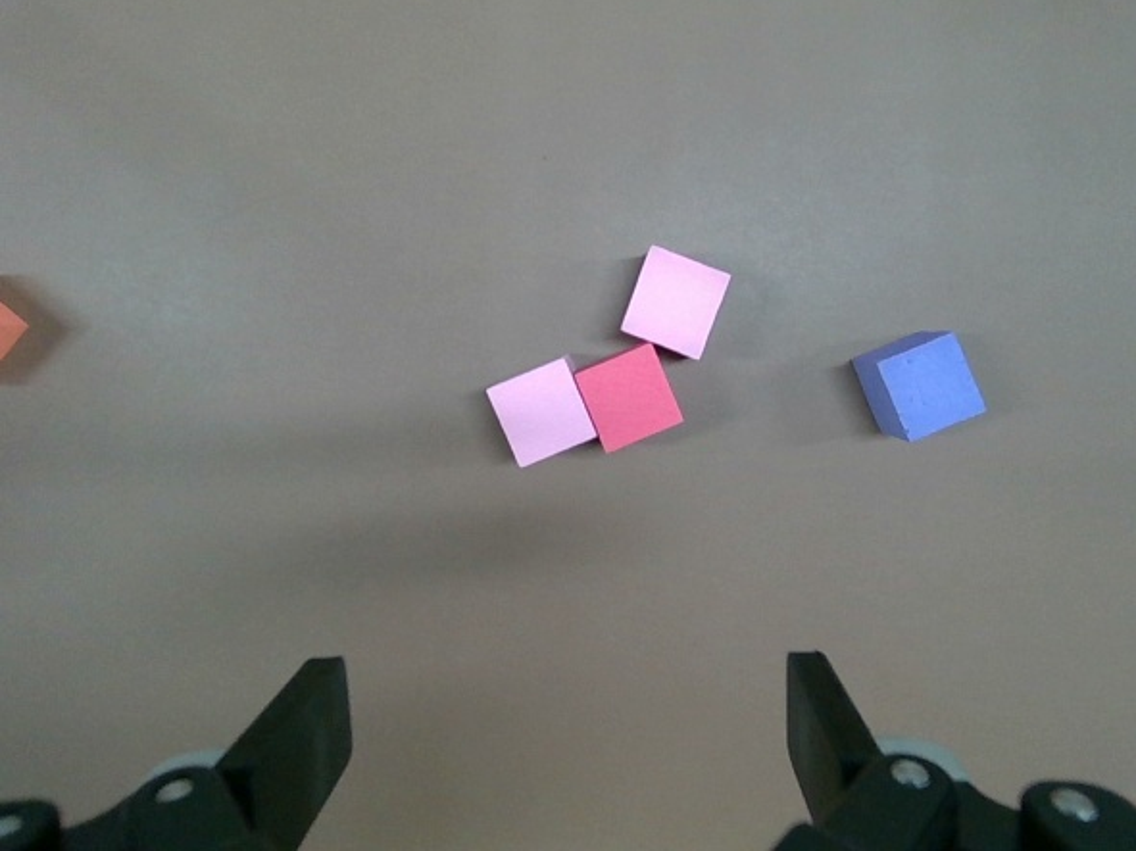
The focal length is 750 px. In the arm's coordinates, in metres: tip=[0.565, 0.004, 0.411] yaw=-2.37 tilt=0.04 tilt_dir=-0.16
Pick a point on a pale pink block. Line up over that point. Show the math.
Pale pink block: at (541, 408)
Where the gripper would land: (610, 436)
Offset right in the image ≈ -0.048 m
Offset up in the image ≈ 0.020 m
Image right, in the arm's axes = (cos(yaw), sin(yaw)) = (cos(-2.37), sin(-2.37)) = (-0.717, -0.697)
Image up, in the arm's axes = (-sin(yaw), cos(yaw)) = (0.697, -0.717)
Move = offset right × image right + offset up × image up = -0.048 × (-0.717, -0.697) + 0.020 × (0.697, -0.717) = (0.048, 0.019) m
New position = tip + move = (0.565, 0.004) + (0.048, 0.019) = (0.613, 0.023) m
Distance to move = √(0.048² + 0.019²) = 0.052 m
Lined up before moving (within 0.02 m)? 0.052 ≥ 0.02, so no
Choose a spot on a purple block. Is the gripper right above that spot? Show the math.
Purple block: at (919, 389)
Where the gripper would land: (610, 436)
Offset right in the image ≈ 0.215 m
Offset up in the image ≈ 0.031 m
Image right, in the arm's axes = (cos(yaw), sin(yaw)) = (cos(-2.37), sin(-2.37)) = (-0.717, -0.697)
Image up, in the arm's axes = (-sin(yaw), cos(yaw)) = (0.697, -0.717)
Move = offset right × image right + offset up × image up = 0.215 × (-0.717, -0.697) + 0.031 × (0.697, -0.717) = (-0.133, -0.172) m
New position = tip + move = (0.565, 0.004) + (-0.133, -0.172) = (0.432, -0.168) m
Distance to move = √((-0.133)² + (-0.172)²) = 0.217 m
Lined up (within 0.02 m)? 0.217 ≥ 0.02, so no
